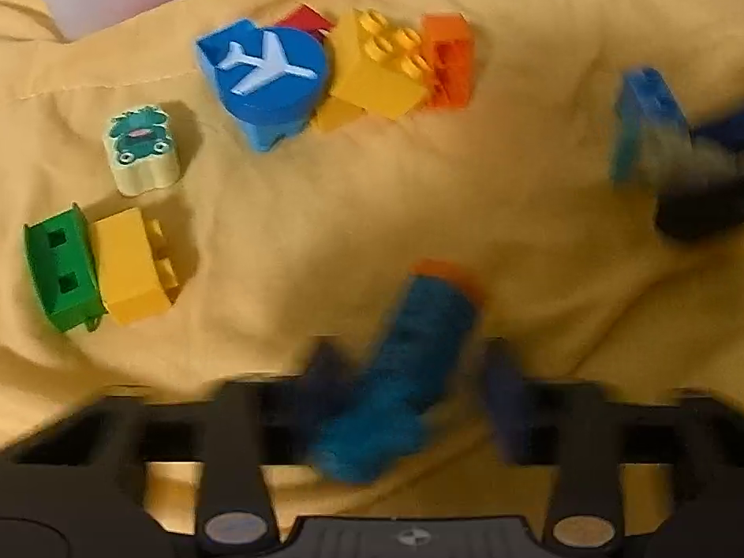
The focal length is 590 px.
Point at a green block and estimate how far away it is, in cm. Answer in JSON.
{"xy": [57, 265], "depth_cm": 15.3}
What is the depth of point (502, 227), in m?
0.176
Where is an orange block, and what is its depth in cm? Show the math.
Position in the image: (447, 55)
Endpoints: (447, 13), (451, 109)
Size in the image = √((451 − 447)² + (109 − 13)²) = 96 px
Physical size ≈ 3.4 cm
Depth = focal length × physical size / size in the image = 590 × 3.4 / 96 = 20.9 cm
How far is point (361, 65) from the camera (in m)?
0.187
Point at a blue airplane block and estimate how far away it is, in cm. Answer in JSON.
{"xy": [267, 78], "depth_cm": 17.8}
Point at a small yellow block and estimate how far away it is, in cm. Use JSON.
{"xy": [137, 265], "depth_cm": 15.6}
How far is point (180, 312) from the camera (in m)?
0.158
